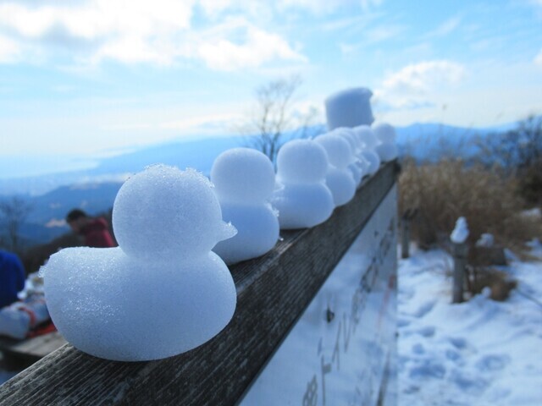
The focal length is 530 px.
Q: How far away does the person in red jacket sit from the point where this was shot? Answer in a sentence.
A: The person in red jacket is at a depth of 4.51 metres.
